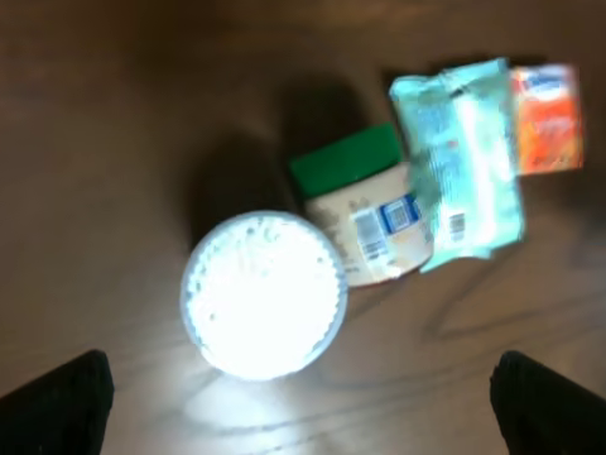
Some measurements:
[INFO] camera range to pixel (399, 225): 22.2 centimeters
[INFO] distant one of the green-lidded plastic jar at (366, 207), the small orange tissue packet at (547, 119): the small orange tissue packet
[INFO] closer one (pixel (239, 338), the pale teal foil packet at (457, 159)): pixel (239, 338)
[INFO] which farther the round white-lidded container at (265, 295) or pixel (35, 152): pixel (35, 152)
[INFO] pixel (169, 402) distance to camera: 26.9 centimeters
